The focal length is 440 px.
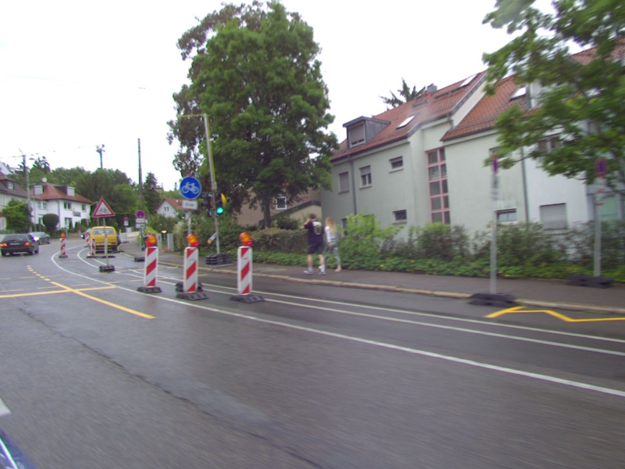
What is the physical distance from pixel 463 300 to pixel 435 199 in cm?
1373

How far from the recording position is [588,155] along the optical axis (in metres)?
9.80

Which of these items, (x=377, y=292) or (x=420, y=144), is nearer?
(x=377, y=292)

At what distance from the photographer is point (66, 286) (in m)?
14.2

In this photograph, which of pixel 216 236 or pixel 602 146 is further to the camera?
pixel 216 236

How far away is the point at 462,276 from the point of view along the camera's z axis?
11.4 m

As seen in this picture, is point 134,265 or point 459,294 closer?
point 459,294

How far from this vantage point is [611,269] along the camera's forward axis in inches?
359

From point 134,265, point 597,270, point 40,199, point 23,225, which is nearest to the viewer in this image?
point 597,270

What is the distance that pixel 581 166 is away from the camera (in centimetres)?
1068

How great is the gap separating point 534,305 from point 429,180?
14.8 meters

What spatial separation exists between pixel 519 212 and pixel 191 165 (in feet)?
60.0

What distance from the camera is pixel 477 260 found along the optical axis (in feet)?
37.6

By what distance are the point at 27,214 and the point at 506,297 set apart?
69599 millimetres

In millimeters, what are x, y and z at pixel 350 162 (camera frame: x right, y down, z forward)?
(2239, -4053, 25170)

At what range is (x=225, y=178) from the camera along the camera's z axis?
68.6 ft

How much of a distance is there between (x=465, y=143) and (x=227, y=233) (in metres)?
11.8

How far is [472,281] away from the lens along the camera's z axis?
10622mm

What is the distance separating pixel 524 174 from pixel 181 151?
17.7m

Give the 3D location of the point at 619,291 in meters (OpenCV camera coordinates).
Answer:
(5.99, 1.09, 8.08)

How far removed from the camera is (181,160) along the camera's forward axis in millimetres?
26397

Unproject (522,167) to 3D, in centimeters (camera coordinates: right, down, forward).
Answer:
(867, -269, 1737)

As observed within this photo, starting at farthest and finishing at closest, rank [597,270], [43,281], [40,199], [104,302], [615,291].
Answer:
[40,199], [43,281], [104,302], [597,270], [615,291]
